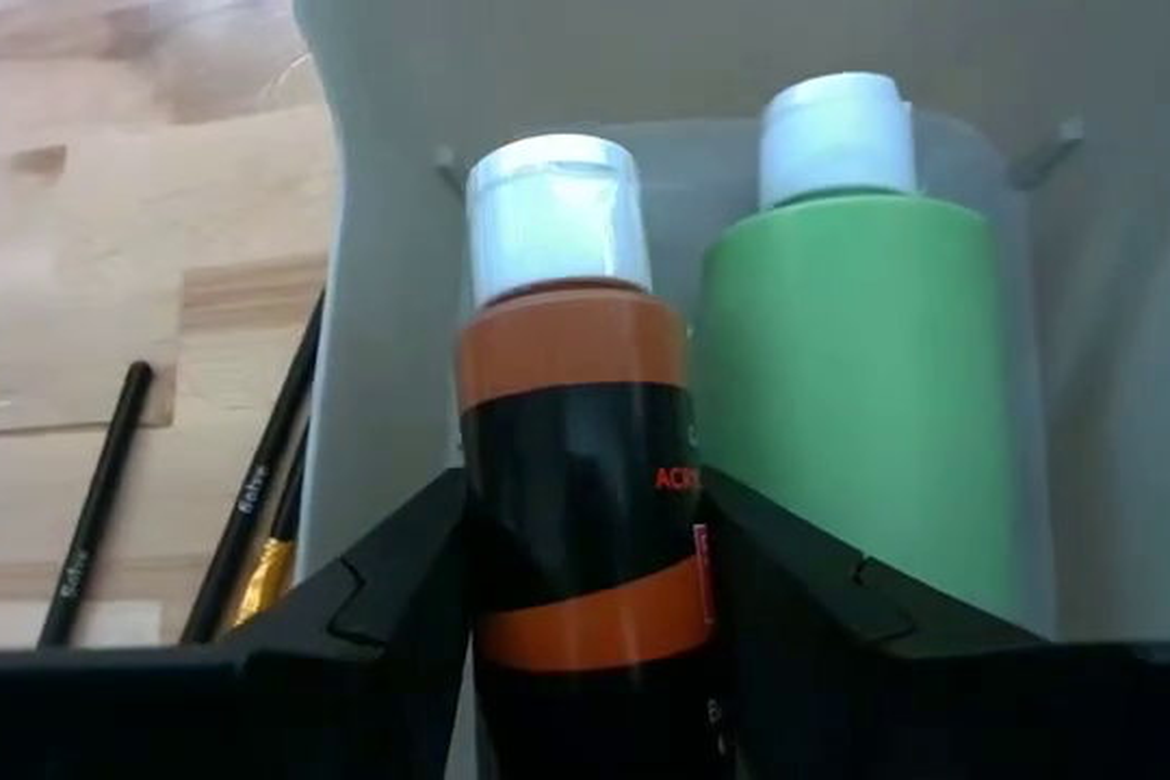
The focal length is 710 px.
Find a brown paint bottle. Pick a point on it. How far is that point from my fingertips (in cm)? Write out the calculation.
Where the fingertips would meet: at (599, 512), depth ≈ 10.9 cm
Brown paint bottle: at (590, 542), depth ≈ 8.4 cm
Forward = object depth - fingertip depth = 8.4 - 10.9 = -2.5 cm
Right of the fingertips ≈ -0.3 cm
Down from the fingertips ≈ -0.1 cm
Total distance = √(forward² + right² + down²) = √((-2.5)² + (-0.3)² + (-0.1)²) = 2.5 cm
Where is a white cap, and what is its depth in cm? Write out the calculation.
Position in the image: (557, 228)
Opposite edges: (468, 225), (638, 208)
Apparent size = √((638 - 468)² + (225 - 208)²) = 171 px
True size ≈ 2.5 cm
Distance = focal length · true size / apparent size = 710 · 2.5 / 171 = 10.4 cm
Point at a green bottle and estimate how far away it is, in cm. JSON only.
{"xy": [846, 371], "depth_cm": 11.5}
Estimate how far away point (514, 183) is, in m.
0.097
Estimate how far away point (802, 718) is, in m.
0.073
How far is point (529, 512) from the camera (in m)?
0.086
